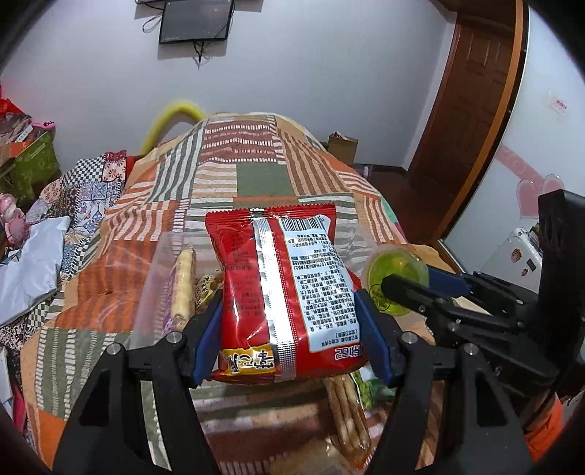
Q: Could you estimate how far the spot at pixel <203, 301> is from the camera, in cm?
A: approx. 18.8 cm
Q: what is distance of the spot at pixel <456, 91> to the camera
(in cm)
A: approx. 129.4 cm
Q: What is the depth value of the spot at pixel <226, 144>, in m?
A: approx. 0.479 m
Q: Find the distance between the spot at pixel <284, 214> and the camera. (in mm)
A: approx. 144 mm
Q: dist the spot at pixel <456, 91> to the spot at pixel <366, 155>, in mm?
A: approx. 1154 mm
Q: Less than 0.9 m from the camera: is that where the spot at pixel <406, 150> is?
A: no
